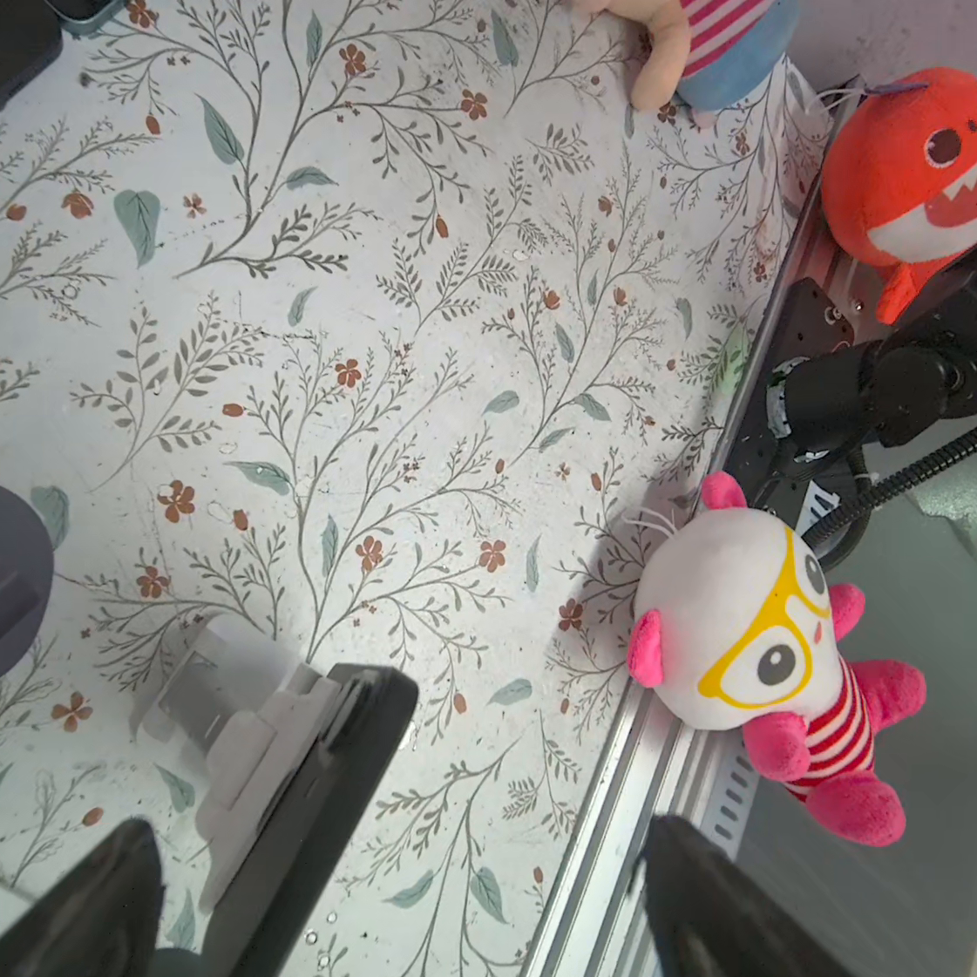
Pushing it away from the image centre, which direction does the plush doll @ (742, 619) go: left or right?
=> right
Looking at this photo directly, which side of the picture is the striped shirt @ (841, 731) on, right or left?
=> right
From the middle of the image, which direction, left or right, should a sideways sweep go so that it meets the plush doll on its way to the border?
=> right
